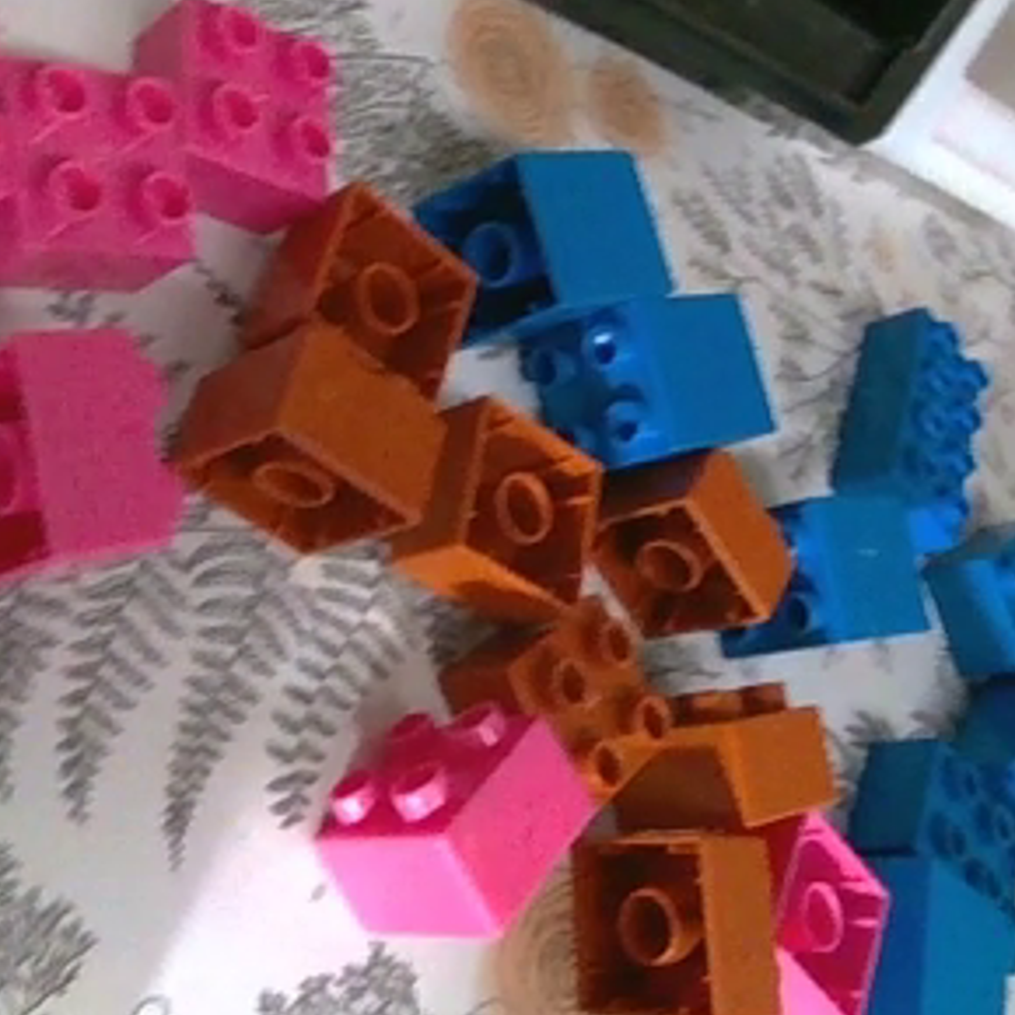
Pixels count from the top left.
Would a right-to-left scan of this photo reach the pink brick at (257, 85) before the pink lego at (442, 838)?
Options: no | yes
no
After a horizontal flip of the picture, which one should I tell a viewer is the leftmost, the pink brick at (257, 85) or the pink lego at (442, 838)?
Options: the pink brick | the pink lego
the pink lego
